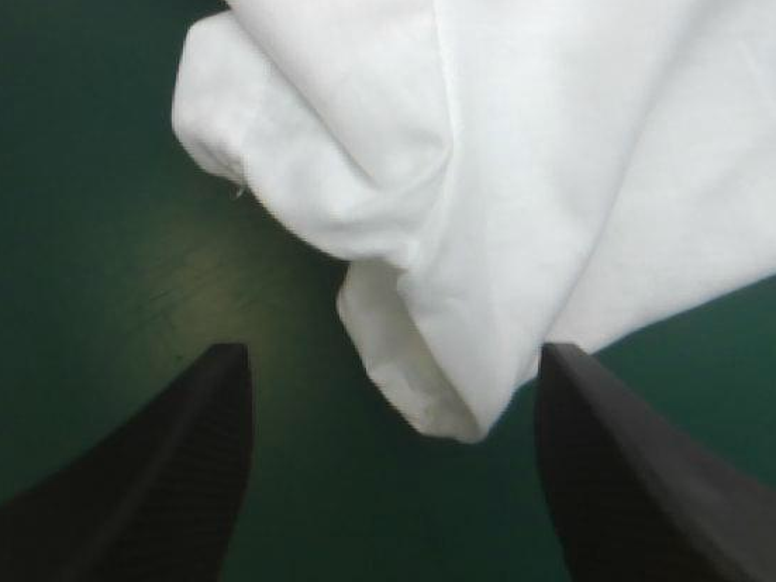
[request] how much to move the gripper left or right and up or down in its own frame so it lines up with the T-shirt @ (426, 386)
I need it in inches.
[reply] The in-plane displacement from the gripper axis to the T-shirt @ (426, 386) amounts to 0.3 inches right and 1.3 inches down.
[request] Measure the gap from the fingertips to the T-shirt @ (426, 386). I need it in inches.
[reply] The distance separating the T-shirt @ (426, 386) from the fingertips is 2.3 inches.
